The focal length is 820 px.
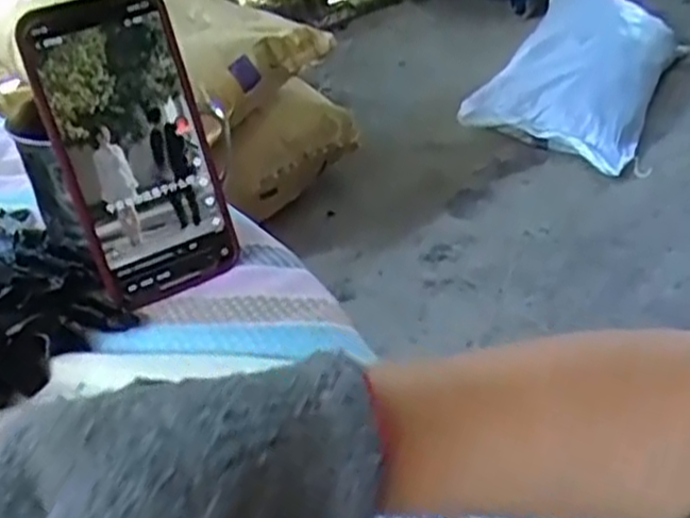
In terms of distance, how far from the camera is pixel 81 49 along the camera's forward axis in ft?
1.383

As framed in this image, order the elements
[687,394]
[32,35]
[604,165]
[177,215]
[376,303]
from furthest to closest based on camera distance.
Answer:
[604,165]
[376,303]
[177,215]
[32,35]
[687,394]

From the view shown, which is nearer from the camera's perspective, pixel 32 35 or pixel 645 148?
pixel 32 35

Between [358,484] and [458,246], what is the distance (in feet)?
5.495

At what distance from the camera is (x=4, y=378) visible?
0.409m

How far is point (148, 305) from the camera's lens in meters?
0.455

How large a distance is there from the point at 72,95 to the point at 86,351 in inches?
5.17

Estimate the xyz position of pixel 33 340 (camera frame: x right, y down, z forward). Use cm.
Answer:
(-15.7, 4.1, 41.9)

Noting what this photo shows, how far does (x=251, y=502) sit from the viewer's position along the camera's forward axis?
22.5cm

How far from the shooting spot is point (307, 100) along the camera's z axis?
1961 millimetres

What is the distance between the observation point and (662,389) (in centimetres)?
31.8

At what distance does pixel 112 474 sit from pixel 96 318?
9.39 inches

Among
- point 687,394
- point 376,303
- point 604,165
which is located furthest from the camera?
point 604,165

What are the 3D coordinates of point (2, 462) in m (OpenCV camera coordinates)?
(-0.092, 0.054, 0.223)

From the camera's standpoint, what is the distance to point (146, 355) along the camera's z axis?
41.9cm

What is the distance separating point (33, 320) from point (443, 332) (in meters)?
1.324

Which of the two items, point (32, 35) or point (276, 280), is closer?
point (32, 35)

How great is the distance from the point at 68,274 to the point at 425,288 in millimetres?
1391

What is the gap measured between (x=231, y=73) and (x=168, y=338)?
4.737 feet

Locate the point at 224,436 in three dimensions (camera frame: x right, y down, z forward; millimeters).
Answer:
(-32, 48, 223)

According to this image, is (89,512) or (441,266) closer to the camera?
(89,512)

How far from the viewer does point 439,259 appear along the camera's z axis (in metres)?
1.872

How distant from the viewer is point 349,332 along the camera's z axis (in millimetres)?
428
